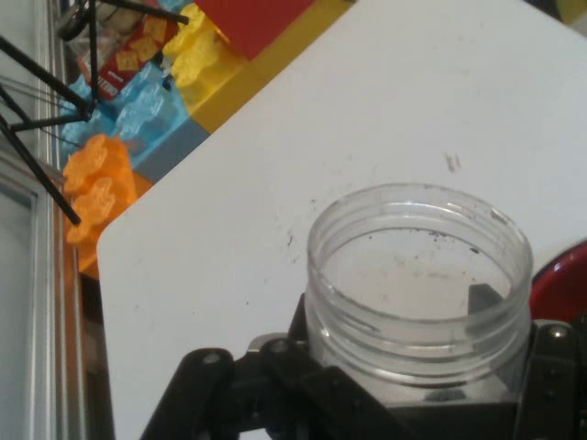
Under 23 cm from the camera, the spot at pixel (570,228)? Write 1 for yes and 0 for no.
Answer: 0
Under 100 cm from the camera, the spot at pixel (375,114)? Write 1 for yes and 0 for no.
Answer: 1
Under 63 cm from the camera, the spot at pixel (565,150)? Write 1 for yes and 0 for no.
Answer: 1
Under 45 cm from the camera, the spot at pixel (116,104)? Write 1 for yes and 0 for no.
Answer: 0
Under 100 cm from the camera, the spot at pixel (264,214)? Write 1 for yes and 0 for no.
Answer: 1
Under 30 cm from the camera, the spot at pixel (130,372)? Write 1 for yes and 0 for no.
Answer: 0
